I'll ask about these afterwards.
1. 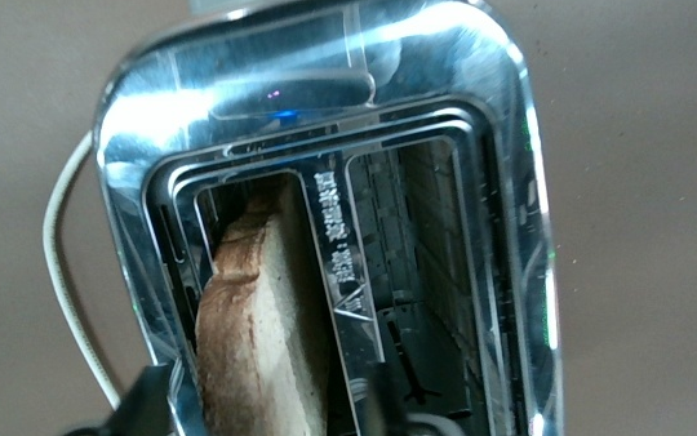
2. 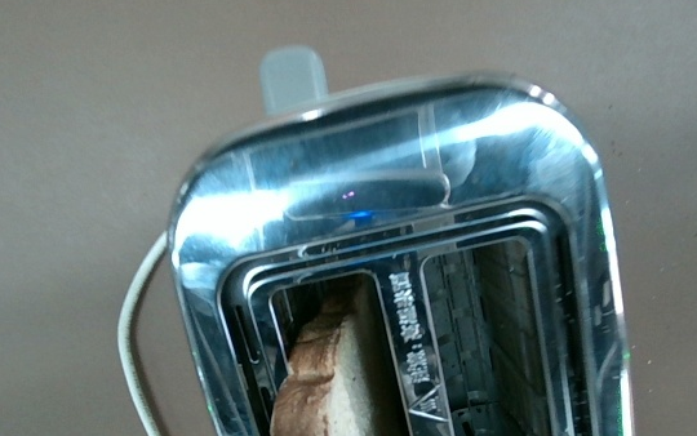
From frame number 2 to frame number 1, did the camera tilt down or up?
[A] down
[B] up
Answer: A
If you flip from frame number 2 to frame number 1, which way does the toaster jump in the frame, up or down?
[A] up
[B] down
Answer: A
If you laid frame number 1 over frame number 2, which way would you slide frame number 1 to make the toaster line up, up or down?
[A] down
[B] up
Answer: A
